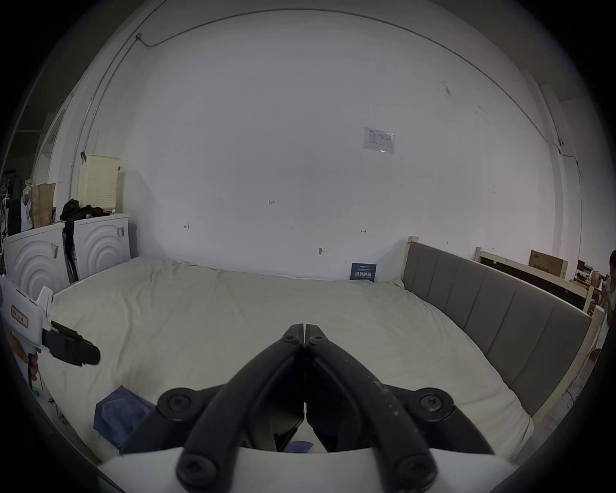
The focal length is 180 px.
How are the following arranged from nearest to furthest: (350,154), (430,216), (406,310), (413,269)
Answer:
(406,310), (413,269), (350,154), (430,216)

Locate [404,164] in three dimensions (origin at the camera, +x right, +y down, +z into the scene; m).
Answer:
(0.673, -0.577, 1.075)

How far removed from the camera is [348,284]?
1.08 m

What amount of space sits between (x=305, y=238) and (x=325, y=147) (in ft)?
2.00

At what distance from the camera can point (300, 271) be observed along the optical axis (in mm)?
1198

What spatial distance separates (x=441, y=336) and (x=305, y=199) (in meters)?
1.02

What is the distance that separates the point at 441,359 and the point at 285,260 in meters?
1.01

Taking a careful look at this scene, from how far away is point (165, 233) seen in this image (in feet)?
3.75

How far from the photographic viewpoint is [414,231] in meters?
1.16

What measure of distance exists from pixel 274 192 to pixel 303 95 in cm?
73.7

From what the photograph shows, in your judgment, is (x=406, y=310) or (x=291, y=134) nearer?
(x=406, y=310)

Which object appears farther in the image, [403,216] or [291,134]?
[403,216]

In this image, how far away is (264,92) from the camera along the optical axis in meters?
0.96

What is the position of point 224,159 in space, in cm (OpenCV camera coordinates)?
(-56.9, -59.4, 105.8)

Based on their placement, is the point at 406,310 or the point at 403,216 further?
the point at 403,216

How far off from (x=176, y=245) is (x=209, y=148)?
758mm

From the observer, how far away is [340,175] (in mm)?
1092

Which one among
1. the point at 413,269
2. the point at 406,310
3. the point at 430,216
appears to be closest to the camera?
the point at 406,310

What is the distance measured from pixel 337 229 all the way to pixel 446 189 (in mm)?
950

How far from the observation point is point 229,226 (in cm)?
114.1

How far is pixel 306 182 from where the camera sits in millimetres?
1098

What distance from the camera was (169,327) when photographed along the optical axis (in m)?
0.47

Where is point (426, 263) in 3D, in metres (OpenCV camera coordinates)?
(0.649, 0.089, 0.865)
